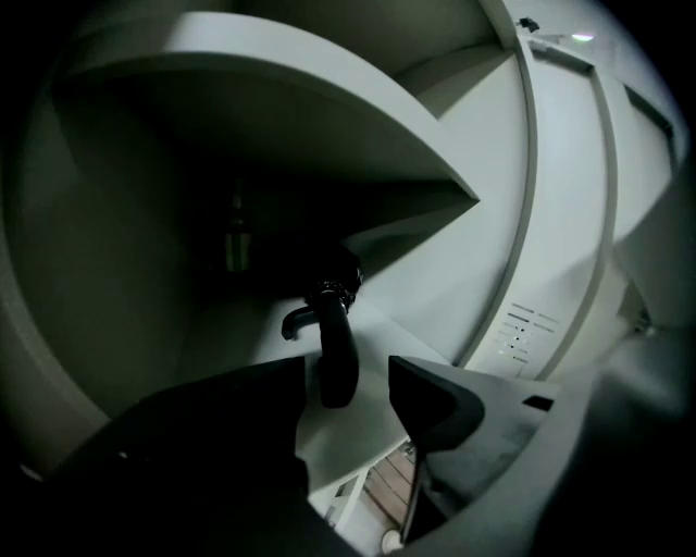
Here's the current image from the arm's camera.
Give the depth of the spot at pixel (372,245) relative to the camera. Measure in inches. around 11.5 inches
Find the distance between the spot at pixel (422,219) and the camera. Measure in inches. around 8.2 inches
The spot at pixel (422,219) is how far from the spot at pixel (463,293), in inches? around 4.4 inches
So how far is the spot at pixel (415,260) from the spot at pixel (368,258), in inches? around 3.9 inches
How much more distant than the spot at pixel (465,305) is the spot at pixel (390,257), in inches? around 3.6 inches
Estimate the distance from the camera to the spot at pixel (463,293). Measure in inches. around 6.8 inches
